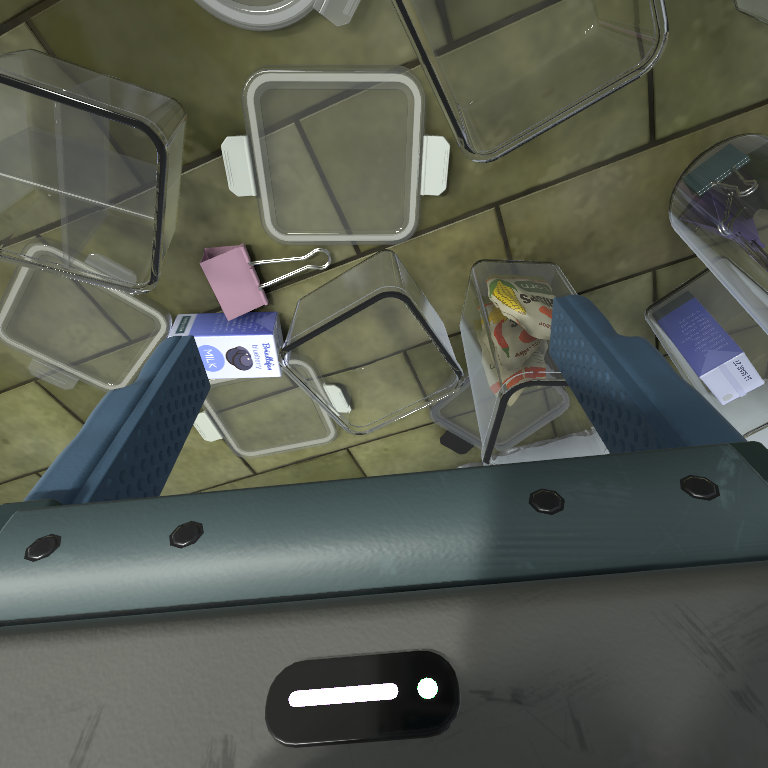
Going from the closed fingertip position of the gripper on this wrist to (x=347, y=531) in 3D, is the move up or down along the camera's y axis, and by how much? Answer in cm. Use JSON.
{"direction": "down", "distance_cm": 3.3}

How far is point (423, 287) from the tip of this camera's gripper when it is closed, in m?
0.261

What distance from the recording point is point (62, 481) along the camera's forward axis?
0.104 metres

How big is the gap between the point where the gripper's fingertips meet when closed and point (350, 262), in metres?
0.248

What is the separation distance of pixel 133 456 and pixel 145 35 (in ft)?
0.957

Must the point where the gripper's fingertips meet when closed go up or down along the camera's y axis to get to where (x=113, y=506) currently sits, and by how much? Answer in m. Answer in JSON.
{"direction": "down", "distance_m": 0.032}

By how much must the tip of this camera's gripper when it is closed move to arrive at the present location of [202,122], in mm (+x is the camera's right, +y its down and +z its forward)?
(-113, -154, 163)

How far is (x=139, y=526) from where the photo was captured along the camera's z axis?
0.244 ft

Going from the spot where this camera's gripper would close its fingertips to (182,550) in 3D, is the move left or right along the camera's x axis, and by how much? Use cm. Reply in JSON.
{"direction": "left", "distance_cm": 2.5}

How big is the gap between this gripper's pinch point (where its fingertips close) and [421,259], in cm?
25.0

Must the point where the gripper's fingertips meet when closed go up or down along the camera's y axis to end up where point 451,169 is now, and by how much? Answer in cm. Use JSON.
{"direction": "up", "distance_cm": 13.5}

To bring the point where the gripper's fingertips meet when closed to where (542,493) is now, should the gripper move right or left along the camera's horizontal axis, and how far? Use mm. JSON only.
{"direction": "right", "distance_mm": 25}

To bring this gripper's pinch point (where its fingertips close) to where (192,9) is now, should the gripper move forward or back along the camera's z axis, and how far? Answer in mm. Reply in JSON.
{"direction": "forward", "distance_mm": 124}

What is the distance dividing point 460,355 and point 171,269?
0.822 ft

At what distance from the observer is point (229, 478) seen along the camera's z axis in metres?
0.569

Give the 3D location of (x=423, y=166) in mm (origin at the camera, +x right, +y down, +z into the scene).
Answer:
(26, -144, 340)

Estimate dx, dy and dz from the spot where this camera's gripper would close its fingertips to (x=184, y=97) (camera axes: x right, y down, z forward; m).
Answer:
(-0.120, -0.164, 0.154)

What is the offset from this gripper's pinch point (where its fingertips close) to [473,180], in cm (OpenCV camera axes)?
(6.5, -12.9, 19.4)

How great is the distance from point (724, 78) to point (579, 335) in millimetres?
302

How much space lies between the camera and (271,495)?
0.077 metres
